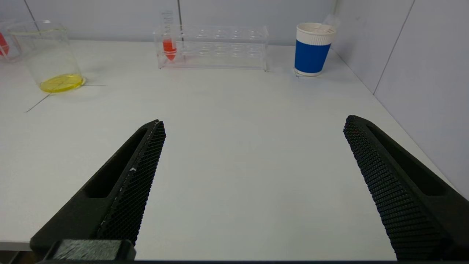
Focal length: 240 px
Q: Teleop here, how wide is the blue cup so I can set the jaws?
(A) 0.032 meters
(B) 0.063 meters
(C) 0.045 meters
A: B
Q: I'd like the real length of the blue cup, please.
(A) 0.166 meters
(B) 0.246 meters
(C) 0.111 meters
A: C
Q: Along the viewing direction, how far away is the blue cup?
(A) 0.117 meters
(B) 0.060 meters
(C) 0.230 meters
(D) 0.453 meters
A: D
